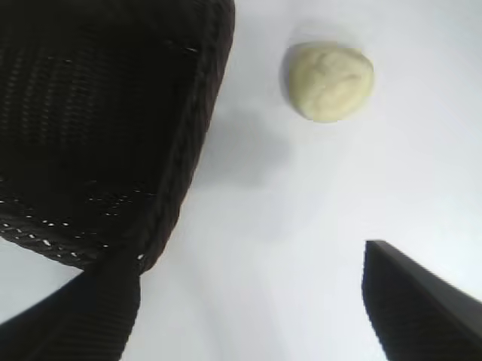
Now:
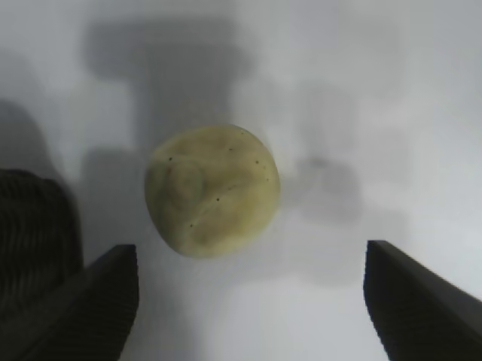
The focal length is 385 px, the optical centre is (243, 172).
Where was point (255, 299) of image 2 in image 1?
[339, 161]
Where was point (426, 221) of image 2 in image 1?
[454, 140]
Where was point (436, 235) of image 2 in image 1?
[457, 149]
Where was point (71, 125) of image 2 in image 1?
[252, 24]
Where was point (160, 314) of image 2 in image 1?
[275, 156]
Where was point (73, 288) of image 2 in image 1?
on the gripper
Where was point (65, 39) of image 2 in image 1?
out of view
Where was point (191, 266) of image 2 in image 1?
[305, 132]
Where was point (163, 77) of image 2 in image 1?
[322, 12]
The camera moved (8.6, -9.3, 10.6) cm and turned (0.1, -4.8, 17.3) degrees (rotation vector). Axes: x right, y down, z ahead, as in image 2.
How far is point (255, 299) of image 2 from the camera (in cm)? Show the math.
In image 1: (339, 161)
Lens distortion: small
Corrected for the turn = (339, 161) rotated by (-0.1, 4.8, -17.3) degrees = (366, 128)
Shift in y = 128 - 299 = -171 px
Pixels from centre = 128 - 172 = -44 px
Depth = (focal length * move down - pixels from centre * move ahead) / shift = (385 * (-9.3) - (-44) * 10.6) / (-171) = (-3580.5 - (-466.4)) / (-171) = -3114.1 / (-171) = 18.2 cm
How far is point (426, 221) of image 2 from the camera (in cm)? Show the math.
In image 1: (454, 140)
Lens distortion: small
Corrected for the turn = (454, 140) rotated by (-0.1, 4.8, -17.3) degrees = (477, 70)
Shift in y = 70 - 221 = -151 px
Pixels from centre = 70 - 172 = -102 px
Depth = (focal length * move down - pixels from centre * move ahead) / shift = (385 * (-9.3) - (-102) * 10.6) / (-151) = (-3580.5 - (-1081.2)) / (-151) = -2499.3 / (-151) = 16.6 cm
